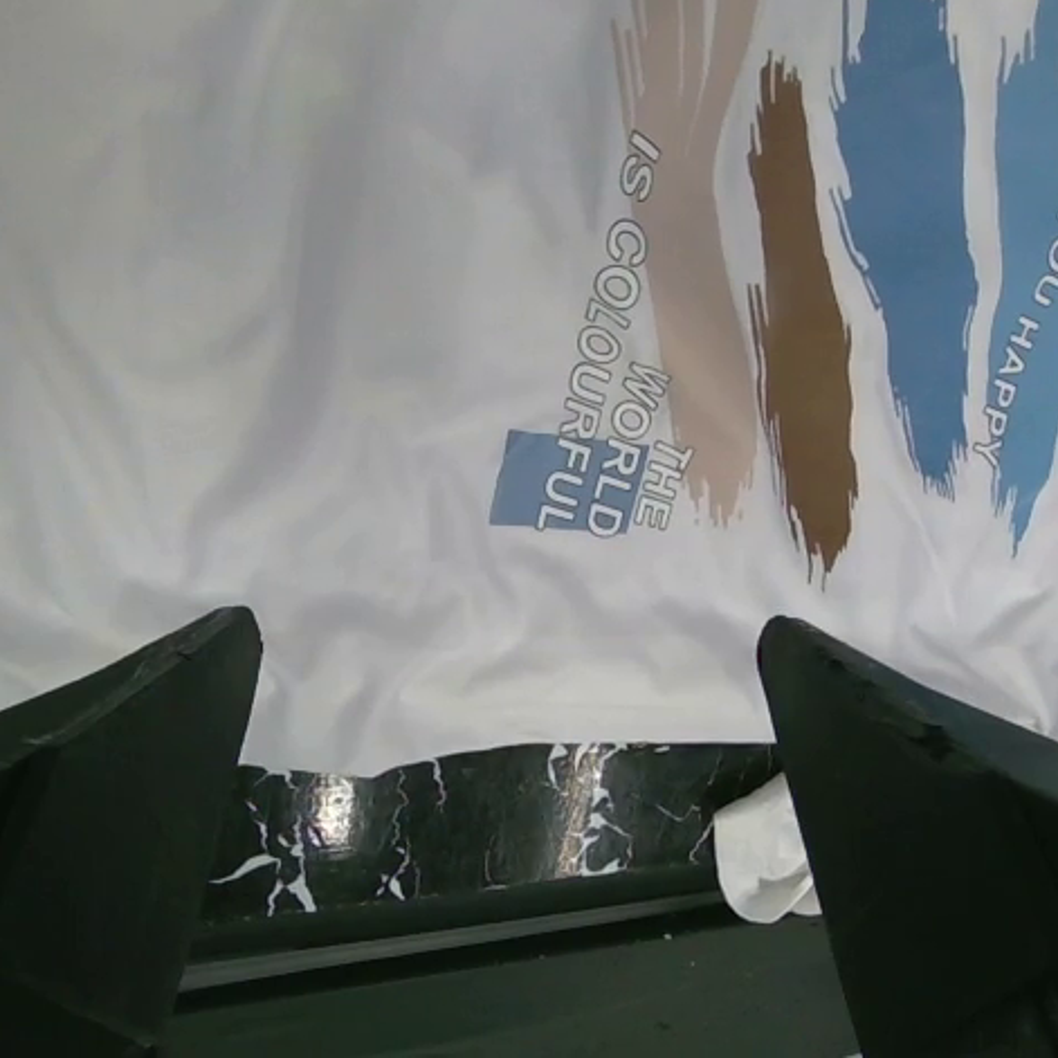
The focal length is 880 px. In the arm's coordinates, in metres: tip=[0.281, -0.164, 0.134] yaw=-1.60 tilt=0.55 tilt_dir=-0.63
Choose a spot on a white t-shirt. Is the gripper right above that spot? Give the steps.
White t-shirt: at (522, 338)
Going straight down, the gripper lands at: (377, 431)
Offset right in the image ≈ 0.043 m
Offset up in the image ≈ 0.025 m
Image right, in the arm's axes = (cos(yaw), sin(yaw)) = (cos(-1.60), sin(-1.60)) = (-0.029, -1.000)
Image up, in the arm's axes = (-sin(yaw), cos(yaw)) = (1.000, -0.029)
Move = offset right · image right + offset up · image up = 0.043 · (-0.029, -1.000) + 0.025 · (1.000, -0.029) = (0.024, -0.044) m
Goal = tip + move = (0.281, -0.164) + (0.024, -0.044) = (0.305, -0.208) m
Distance to move = √(0.024² + (-0.044)²) = 0.050 m
Lined up (within 0.02 m)? 0.050 ≥ 0.02, so no
